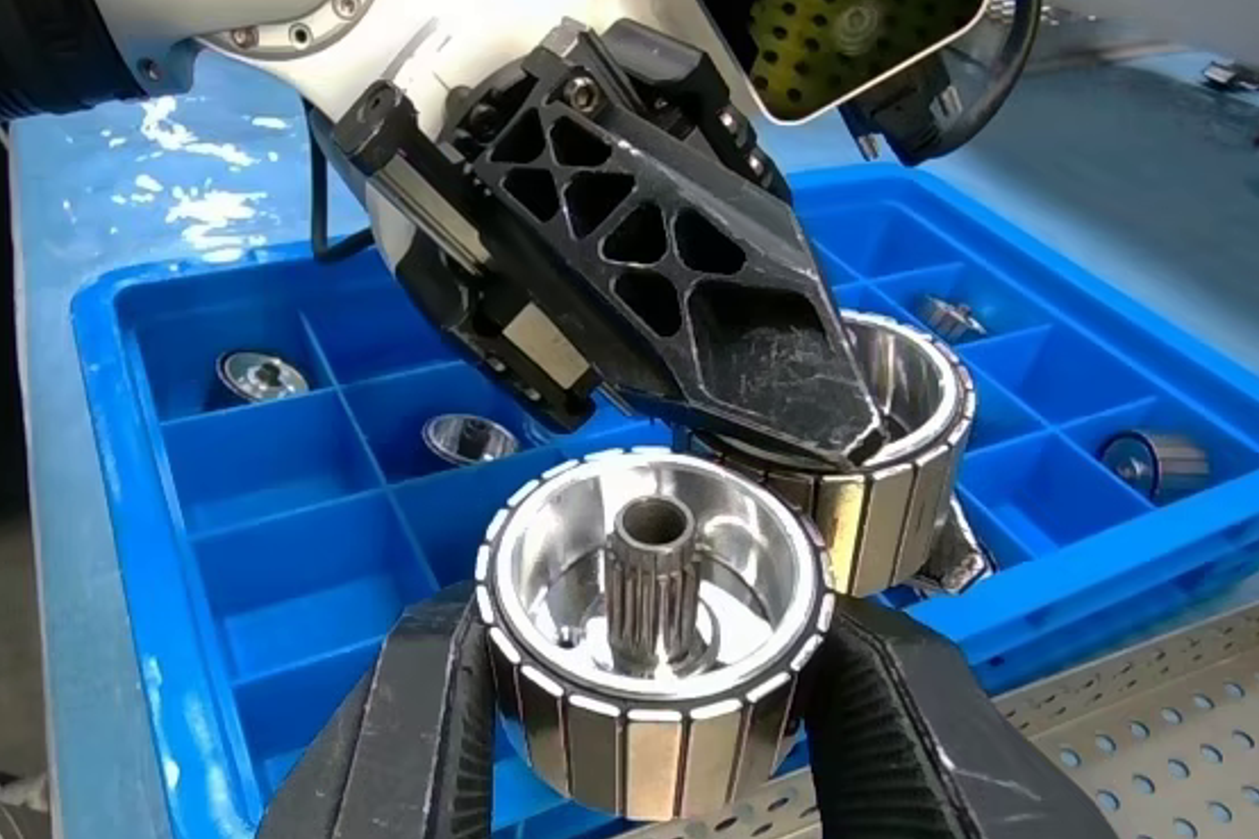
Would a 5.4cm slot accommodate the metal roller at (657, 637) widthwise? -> yep
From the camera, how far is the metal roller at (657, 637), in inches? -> Close to 3.5in.
